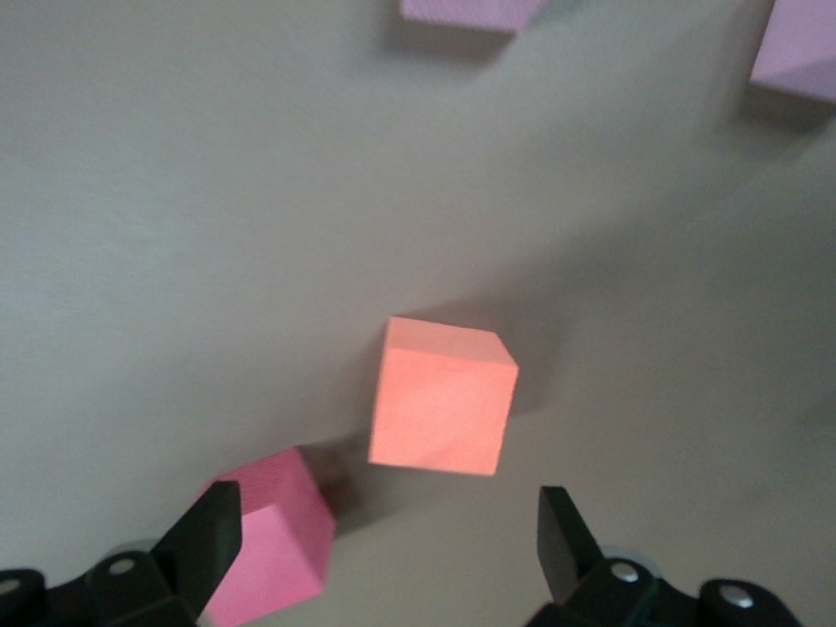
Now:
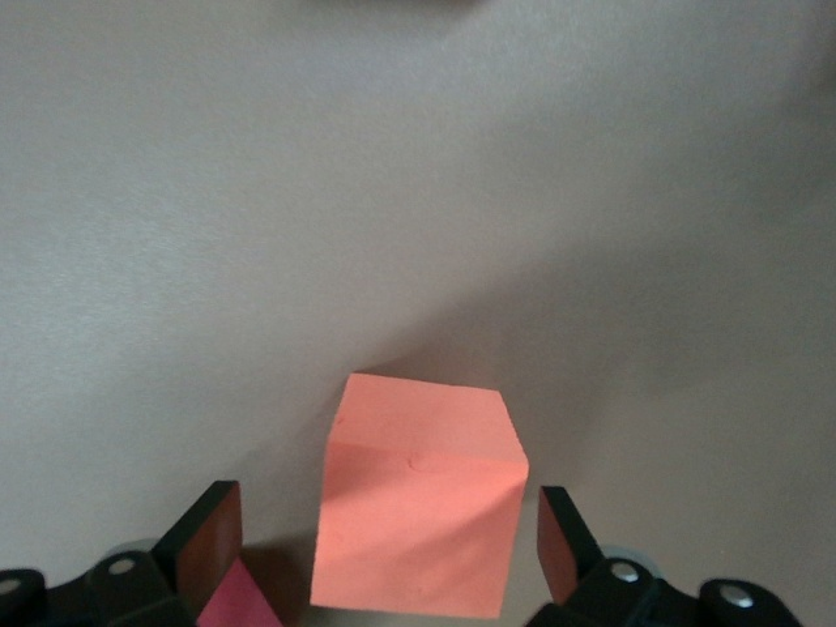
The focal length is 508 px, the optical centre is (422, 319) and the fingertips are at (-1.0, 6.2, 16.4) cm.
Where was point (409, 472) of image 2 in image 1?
[441, 370]
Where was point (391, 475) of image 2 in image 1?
[429, 372]
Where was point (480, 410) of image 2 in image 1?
[483, 340]
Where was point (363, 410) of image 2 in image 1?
[406, 336]
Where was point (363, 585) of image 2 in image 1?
[408, 448]
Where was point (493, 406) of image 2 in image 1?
[492, 339]
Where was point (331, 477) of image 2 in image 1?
[389, 372]
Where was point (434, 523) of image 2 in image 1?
[456, 404]
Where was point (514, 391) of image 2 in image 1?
[505, 332]
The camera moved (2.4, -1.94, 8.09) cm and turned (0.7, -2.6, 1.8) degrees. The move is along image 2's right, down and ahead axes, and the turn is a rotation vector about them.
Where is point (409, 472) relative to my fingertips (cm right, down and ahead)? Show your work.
Same point in image 1: (441, 370)
Lens distortion: small
Without the rotation = (441, 370) rotated by (-0.7, 2.6, -1.8) degrees = (466, 375)
Disparity in y = 375 - 472 = -97 px
Pixels from centre = 375 - 319 = 56 px
Depth = (focal length * move down - pixels from centre * move ahead) / disparity = (508 * (-1.94) - 56 * 8.09) / (-97) = (-985.52 - 453.04) / (-97) = -1438.56 / (-97) = 14.8 cm
Right of the camera = (x - centre x) * depth / focal length = (409 - 422) * 14.8 / 508 = -0.4 cm
Down from the camera = (y - centre y) * depth / focal length = (472 - 319) * 14.8 / 508 = 4.5 cm
Offset = (right, down, depth) - fingertips = (-0.4, 4.5, 14.8) - (-1.0, 6.2, 16.4) = (0.6, -1.7, -1.6) cm
If I closed now, would that point be between the fingertips? no
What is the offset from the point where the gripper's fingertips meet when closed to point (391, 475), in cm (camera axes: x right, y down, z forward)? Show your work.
Same point in image 1: (429, 372)
Lens distortion: small
Without the rotation = (429, 372) rotated by (-0.7, 2.6, -1.8) degrees = (454, 378)
Disparity in y = 378 - 475 = -97 px
Pixels from centre = 378 - 319 = 59 px
Depth = (focal length * move down - pixels from centre * move ahead) / disparity = (508 * (-1.94) - 59 * 8.09) / (-97) = (-985.52 - 477.31) / (-97) = -1462.83 / (-97) = 15.1 cm
Right of the camera = (x - centre x) * depth / focal length = (391 - 422) * 15.1 / 508 = -0.9 cm
Down from the camera = (y - centre y) * depth / focal length = (475 - 319) * 15.1 / 508 = 4.6 cm
Offset = (right, down, depth) - fingertips = (-0.9, 4.6, 15.1) - (-1.0, 6.2, 16.4) = (0.1, -1.6, -1.3) cm
If I closed now, would that point be between the fingertips? maybe
